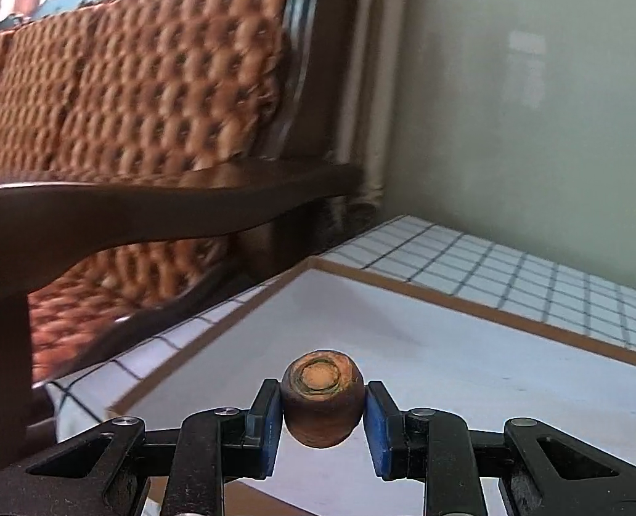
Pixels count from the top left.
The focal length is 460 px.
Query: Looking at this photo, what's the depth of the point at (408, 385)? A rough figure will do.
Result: 28 centimetres
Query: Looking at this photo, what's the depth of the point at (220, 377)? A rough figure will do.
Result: 25 centimetres
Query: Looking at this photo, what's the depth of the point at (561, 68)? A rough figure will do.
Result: 54 centimetres
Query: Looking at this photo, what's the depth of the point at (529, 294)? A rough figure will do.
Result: 46 centimetres
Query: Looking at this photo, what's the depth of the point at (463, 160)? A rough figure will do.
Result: 65 centimetres
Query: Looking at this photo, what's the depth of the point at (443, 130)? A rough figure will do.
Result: 66 centimetres
